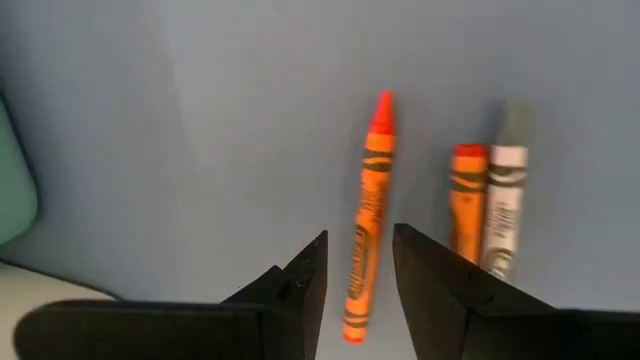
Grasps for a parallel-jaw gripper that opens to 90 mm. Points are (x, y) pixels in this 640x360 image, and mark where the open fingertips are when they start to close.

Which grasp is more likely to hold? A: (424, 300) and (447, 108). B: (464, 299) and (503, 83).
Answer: B

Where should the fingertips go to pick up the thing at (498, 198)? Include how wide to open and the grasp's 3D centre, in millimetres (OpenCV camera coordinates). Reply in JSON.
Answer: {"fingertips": [[414, 202], [549, 204]], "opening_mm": 41, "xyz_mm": [51, 7, 106]}

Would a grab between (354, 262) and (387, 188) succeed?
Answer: No

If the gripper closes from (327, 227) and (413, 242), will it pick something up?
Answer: Yes

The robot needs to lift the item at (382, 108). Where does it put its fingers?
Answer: [[327, 220], [415, 234]]

